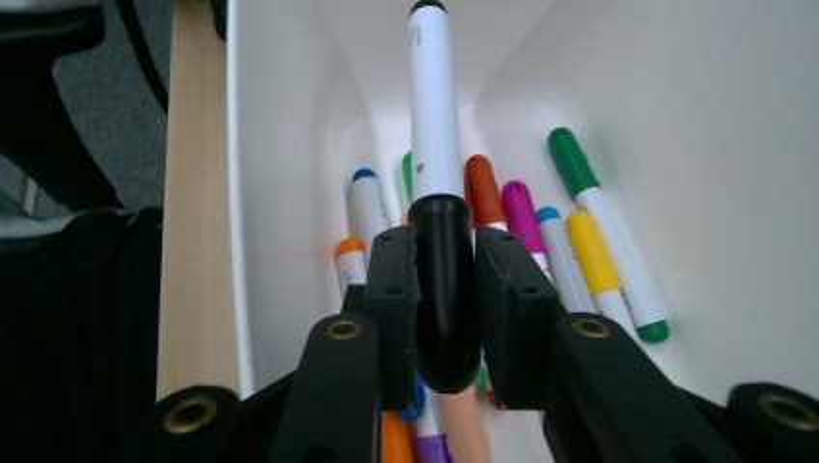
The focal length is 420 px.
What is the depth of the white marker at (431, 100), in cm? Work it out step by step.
Physical size ~ 1.4 cm
Edges: (412, 101), (454, 99)
Apparent size = sqrt((454 - 412)**2 + (101 - 99)**2) = 42 px
Depth = focal length * physical size / apparent size = 420 * 1.4 / 42 = 14.0 cm
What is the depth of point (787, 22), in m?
0.14
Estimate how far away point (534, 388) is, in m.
0.08
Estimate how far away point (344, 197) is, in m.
0.24
